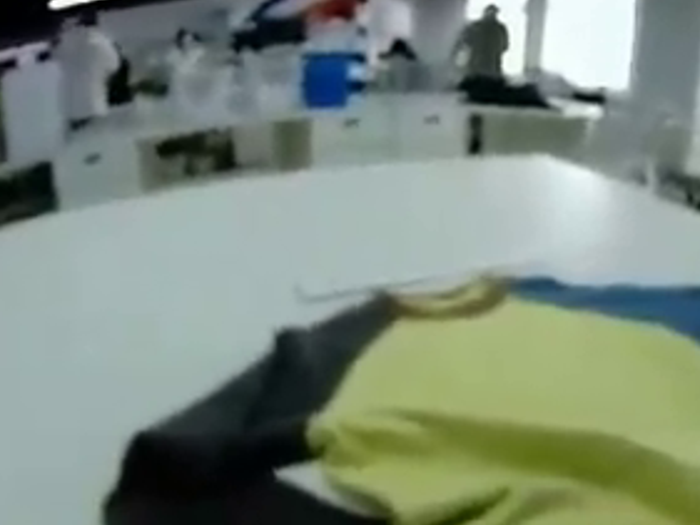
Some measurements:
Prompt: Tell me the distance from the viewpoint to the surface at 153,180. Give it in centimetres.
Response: 248.1 cm.

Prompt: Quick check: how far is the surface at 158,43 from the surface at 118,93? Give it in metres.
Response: 0.918 m.

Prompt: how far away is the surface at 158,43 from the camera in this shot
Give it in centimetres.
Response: 587.7 cm.

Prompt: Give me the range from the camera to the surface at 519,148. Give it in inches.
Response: 127.7 in.

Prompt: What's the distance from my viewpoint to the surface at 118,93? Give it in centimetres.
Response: 542.4 cm.

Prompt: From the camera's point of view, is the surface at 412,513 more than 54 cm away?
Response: No.

